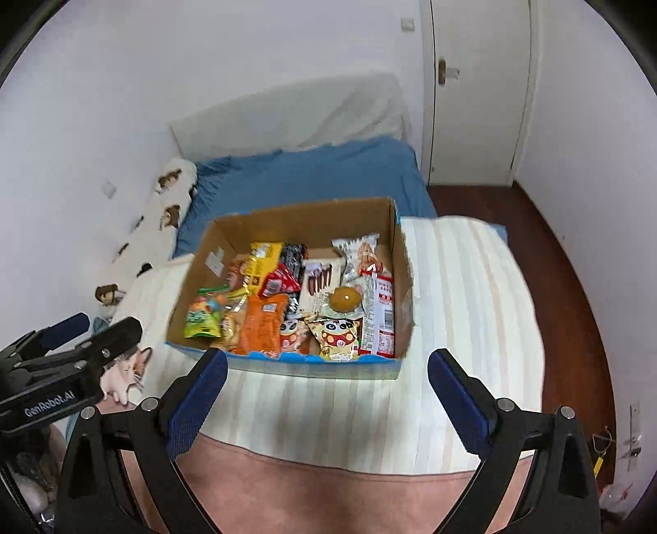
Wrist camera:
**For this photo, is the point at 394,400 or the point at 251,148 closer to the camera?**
The point at 394,400

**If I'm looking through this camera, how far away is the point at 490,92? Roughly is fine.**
109 cm

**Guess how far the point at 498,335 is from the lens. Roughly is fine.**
31 cm

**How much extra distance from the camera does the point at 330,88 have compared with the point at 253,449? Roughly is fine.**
89 cm

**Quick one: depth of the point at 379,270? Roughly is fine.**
40 cm

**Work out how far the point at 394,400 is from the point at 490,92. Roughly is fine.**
194 cm

